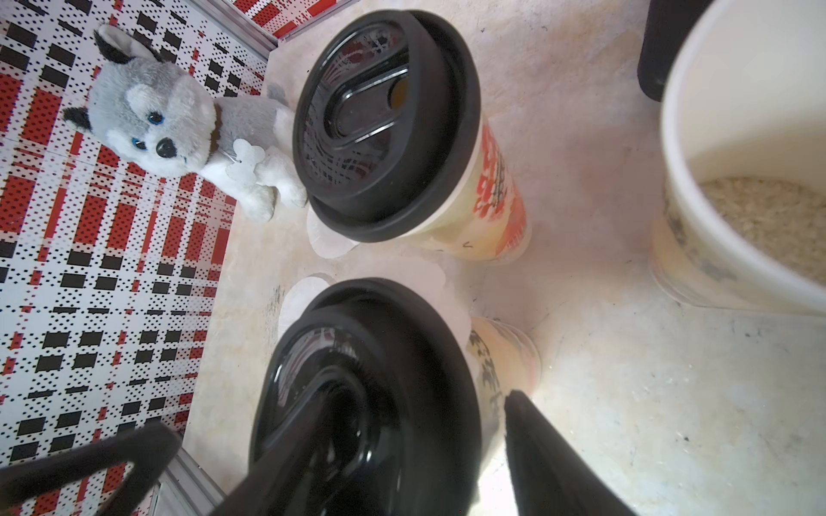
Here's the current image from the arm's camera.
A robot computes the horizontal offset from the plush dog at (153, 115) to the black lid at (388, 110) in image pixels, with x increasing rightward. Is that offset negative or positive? Positive.
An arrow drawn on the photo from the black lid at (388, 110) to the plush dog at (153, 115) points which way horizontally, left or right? Left.
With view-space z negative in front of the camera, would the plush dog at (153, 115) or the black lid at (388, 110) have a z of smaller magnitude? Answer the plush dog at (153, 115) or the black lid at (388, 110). The black lid.
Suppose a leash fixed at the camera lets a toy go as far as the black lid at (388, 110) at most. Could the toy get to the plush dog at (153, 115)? No.
